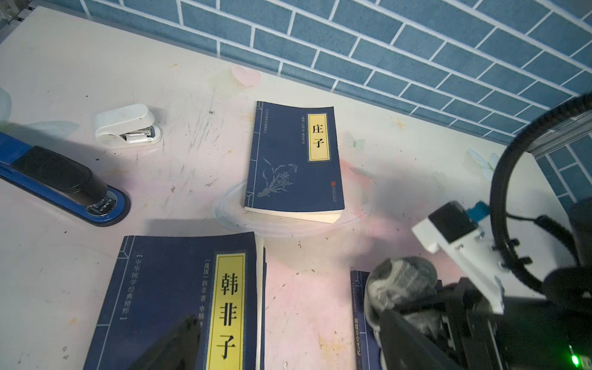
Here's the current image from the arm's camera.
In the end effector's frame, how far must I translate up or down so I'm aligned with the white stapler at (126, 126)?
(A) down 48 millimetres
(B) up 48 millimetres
B
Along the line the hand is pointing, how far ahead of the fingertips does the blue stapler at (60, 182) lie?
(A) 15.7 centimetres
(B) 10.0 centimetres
B
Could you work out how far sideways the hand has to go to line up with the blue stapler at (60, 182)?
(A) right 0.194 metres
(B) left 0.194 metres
B
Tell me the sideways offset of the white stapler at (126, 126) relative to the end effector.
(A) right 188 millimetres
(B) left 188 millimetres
B
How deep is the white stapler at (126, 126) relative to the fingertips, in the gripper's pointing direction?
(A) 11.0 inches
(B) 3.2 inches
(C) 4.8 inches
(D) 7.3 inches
D
